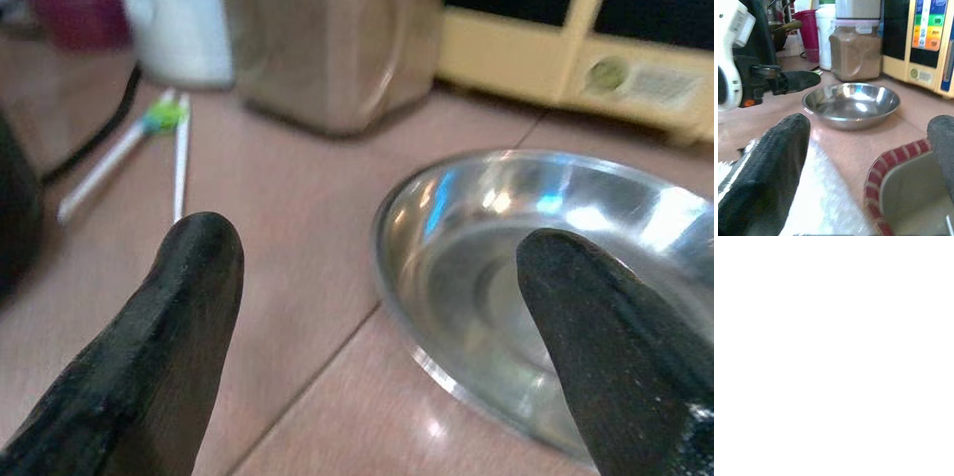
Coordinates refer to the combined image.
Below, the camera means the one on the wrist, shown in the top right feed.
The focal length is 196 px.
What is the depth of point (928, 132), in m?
0.101
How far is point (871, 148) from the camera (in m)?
0.258
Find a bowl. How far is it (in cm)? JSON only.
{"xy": [850, 102], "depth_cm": 37.2}
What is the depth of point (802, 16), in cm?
62.8
